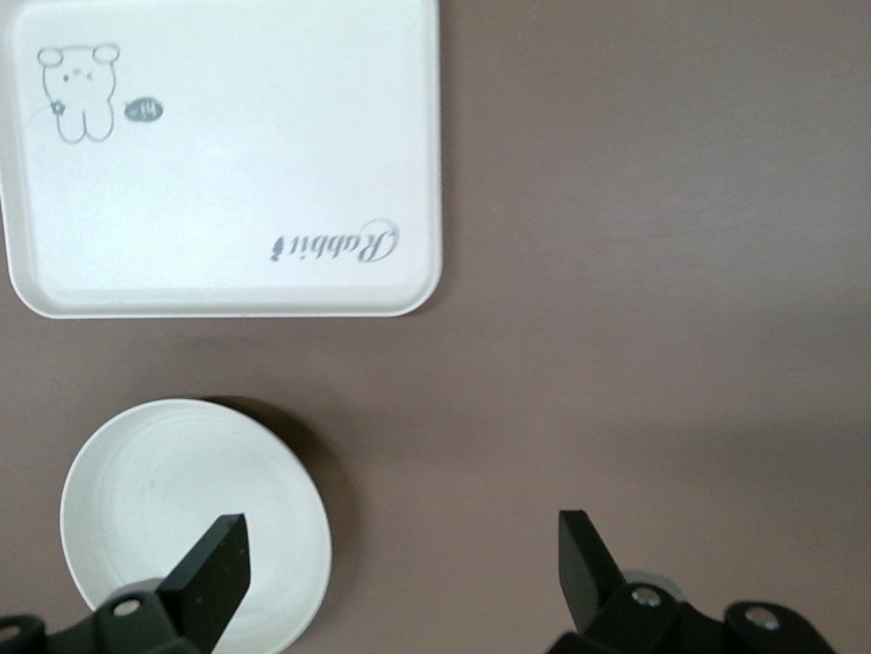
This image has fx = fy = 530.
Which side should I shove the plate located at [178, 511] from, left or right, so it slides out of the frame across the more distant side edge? left
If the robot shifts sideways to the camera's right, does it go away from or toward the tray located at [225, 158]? away from
